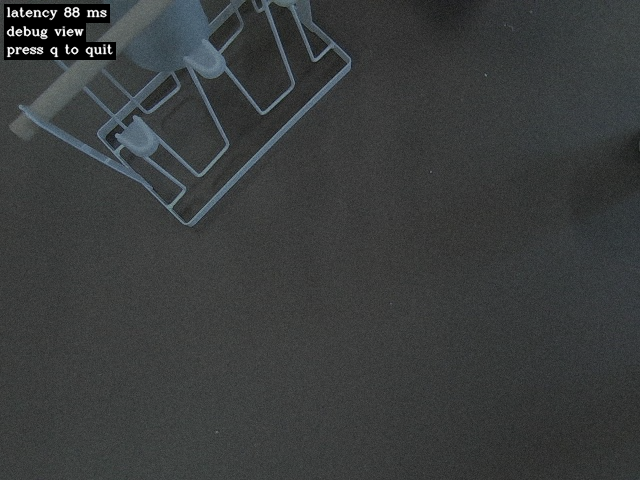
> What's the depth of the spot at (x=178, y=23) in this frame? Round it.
35 centimeters
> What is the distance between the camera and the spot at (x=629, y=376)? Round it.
42 centimeters
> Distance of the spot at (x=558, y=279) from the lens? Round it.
43 centimeters
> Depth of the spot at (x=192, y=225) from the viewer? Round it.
45 centimeters
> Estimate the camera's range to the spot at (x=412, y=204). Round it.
45 centimeters
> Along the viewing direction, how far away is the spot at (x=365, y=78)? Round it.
46 centimeters
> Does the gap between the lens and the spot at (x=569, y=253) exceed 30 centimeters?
yep
